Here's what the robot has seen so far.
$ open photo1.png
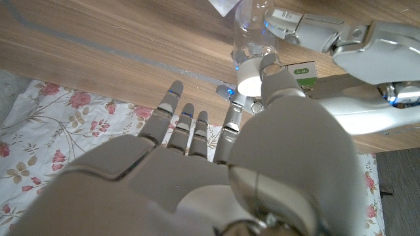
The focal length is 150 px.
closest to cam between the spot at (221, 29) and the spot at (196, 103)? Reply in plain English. Comparing how far the spot at (221, 29) and the spot at (196, 103) are from the camera, the nearer is the spot at (221, 29).
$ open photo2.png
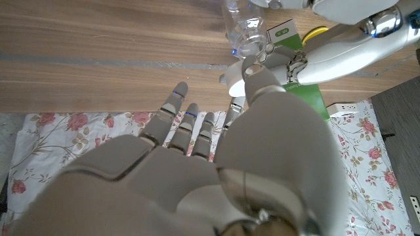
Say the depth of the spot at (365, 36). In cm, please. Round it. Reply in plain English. Relative to the camera, the spot at (365, 36) sits at a depth of 15cm.
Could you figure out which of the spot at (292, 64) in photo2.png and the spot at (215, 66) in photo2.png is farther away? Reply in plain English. Depth comparison of the spot at (292, 64) in photo2.png and the spot at (215, 66) in photo2.png: the farther is the spot at (215, 66) in photo2.png.
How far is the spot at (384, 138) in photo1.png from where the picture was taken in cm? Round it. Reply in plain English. The depth of the spot at (384, 138) in photo1.png is 52cm.
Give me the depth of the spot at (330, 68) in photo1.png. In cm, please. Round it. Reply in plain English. The estimated depth of the spot at (330, 68) in photo1.png from the camera is 29cm.
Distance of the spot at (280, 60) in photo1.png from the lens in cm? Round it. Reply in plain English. The estimated depth of the spot at (280, 60) in photo1.png from the camera is 29cm.
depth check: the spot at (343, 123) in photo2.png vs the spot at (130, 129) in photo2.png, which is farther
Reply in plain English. Between the spot at (343, 123) in photo2.png and the spot at (130, 129) in photo2.png, the greater distance from the camera belongs to the spot at (343, 123) in photo2.png.
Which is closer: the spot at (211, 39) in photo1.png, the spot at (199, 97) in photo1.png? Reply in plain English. Looking at the spot at (211, 39) in photo1.png and the spot at (199, 97) in photo1.png, what sits nearer the lens is the spot at (211, 39) in photo1.png.
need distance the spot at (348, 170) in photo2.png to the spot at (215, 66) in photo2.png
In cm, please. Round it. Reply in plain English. Going straight from the spot at (348, 170) in photo2.png to the spot at (215, 66) in photo2.png covers 74cm.
